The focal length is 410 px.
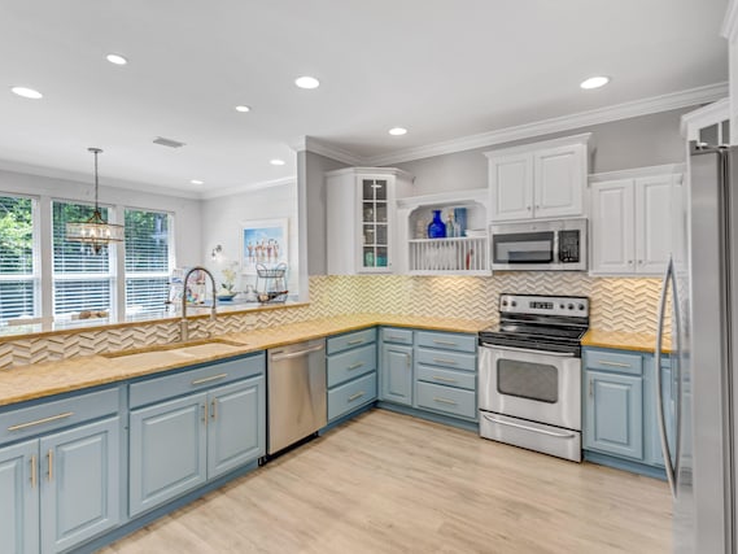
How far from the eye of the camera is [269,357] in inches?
117

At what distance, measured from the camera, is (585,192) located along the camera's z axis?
315cm

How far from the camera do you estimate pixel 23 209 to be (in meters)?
5.34

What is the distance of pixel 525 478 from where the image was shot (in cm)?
277

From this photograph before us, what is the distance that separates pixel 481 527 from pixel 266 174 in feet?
16.9

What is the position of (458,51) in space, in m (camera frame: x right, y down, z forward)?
(0.53, -1.33, 2.43)

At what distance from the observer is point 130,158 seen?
499cm

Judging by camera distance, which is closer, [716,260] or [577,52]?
[716,260]

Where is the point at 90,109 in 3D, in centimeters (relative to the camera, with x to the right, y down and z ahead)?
(-227, -136, 335)

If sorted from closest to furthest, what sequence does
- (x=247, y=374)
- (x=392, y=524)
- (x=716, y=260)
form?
(x=716, y=260) < (x=392, y=524) < (x=247, y=374)

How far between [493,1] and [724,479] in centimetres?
209

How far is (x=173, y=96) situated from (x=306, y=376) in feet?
7.75

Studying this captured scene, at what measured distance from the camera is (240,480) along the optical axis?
2795 mm

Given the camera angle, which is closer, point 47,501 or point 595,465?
point 47,501

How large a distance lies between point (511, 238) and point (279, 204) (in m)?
4.05

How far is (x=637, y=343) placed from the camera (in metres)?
2.85

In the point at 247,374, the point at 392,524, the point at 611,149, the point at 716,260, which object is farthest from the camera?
the point at 611,149

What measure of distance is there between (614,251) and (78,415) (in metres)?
3.53

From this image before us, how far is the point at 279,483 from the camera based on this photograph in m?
2.75

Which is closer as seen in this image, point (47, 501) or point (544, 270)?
point (47, 501)

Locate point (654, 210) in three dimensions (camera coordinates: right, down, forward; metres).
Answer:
(2.04, -0.47, 2.93)

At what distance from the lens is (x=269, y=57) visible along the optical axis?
2495mm

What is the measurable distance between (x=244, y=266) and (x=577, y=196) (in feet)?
17.2
